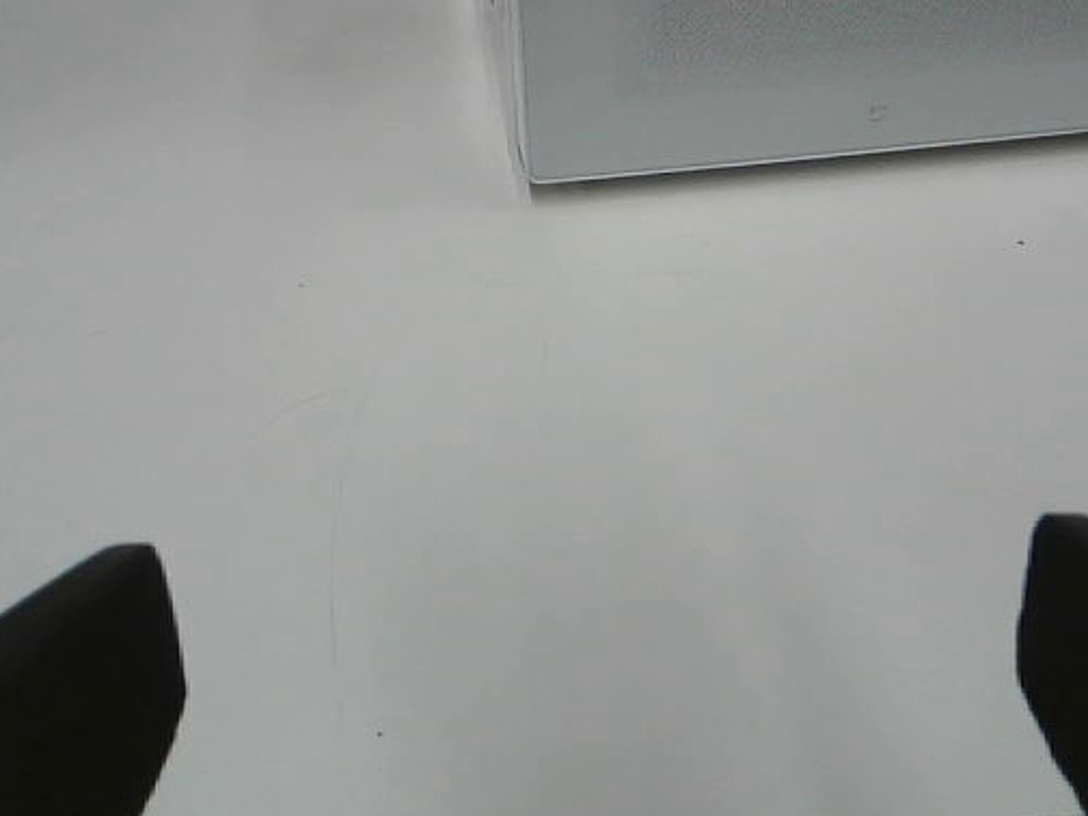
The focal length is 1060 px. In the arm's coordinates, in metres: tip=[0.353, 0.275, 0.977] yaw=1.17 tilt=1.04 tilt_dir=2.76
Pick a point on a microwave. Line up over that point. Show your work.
Microwave: at (866, 22)
Going straight down, the gripper lands: below the image
Offset right in the image ≈ 0.118 m
Offset up in the image ≈ 0.372 m
Image right, in the arm's axes = (cos(yaw), sin(yaw)) = (cos(1.17), sin(1.17)) = (0.390, 0.921)
Image up, in the arm's axes = (-sin(yaw), cos(yaw)) = (-0.921, 0.390)
Move = offset right * image right + offset up * image up = 0.118 * (0.390, 0.921) + 0.372 * (-0.921, 0.390) = (-0.297, 0.254) m
Target = tip + move = (0.353, 0.275) + (-0.297, 0.254) = (0.056, 0.529) m
Distance to move = sqrt((-0.297)^2 + 0.254^2) = 0.391 m
Lined up before moving (within 0.02 m)? 0.391 >= 0.02, so no
